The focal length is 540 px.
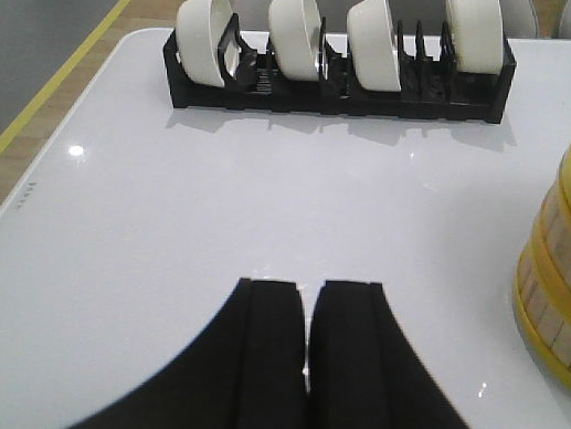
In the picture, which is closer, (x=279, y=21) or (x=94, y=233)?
(x=94, y=233)

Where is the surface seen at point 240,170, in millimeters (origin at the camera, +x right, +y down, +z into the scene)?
(-49, -47, 586)

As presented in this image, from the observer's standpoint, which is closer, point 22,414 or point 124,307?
point 22,414

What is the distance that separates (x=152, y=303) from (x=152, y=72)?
39.2 cm

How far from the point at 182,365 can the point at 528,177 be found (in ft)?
1.827

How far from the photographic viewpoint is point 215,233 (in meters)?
0.518

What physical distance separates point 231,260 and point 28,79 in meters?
1.945

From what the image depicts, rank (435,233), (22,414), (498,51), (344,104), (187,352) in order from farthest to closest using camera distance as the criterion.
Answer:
1. (344,104)
2. (498,51)
3. (435,233)
4. (22,414)
5. (187,352)

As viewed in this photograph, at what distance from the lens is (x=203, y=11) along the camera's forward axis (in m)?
0.622

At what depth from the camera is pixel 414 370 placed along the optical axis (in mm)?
88

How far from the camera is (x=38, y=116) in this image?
206.9cm

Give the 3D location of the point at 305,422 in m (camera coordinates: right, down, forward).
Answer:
(0.003, 0.029, 0.077)

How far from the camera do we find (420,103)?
24.90 inches

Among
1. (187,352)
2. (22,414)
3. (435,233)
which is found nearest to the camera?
(187,352)

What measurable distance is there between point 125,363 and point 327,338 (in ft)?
1.194

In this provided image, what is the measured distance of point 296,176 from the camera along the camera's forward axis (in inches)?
22.69

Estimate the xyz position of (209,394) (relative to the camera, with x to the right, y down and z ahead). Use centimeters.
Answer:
(-1.0, 2.5, 7.7)

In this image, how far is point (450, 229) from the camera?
51.4 centimetres

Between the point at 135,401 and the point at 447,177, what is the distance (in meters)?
0.534

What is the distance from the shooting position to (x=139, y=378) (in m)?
0.413

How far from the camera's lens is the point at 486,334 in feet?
1.409

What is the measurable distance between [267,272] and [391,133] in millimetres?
251

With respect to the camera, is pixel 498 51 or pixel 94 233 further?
pixel 498 51
